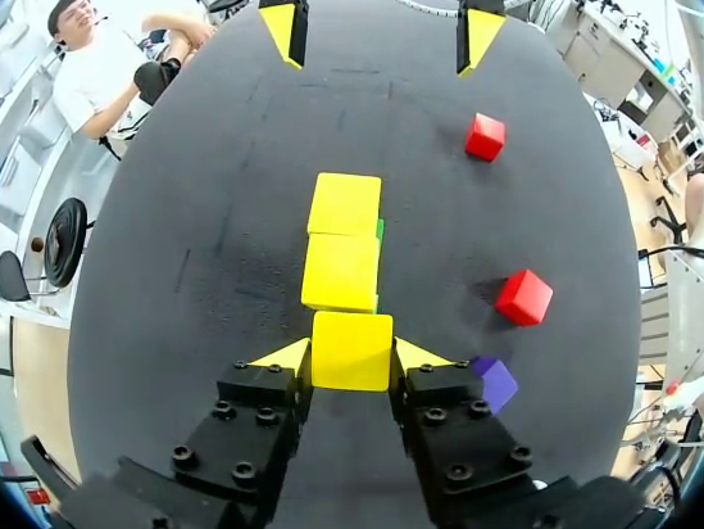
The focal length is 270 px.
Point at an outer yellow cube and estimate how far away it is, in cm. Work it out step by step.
Location: (341, 262)
Endpoints: (338, 309), (342, 236)
Size in the image = √((342 - 338)² + (309 - 236)²) = 73 px
Real size ≈ 3.1 cm
Depth = focal length × real size / size in the image = 270 × 3.1 / 73 = 11.5 cm
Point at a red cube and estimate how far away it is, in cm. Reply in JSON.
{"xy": [486, 134], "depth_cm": 20.6}
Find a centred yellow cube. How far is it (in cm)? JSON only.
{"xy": [350, 342], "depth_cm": 10.0}
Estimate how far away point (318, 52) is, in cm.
30.1
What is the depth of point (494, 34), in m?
0.092
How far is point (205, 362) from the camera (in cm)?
17.9
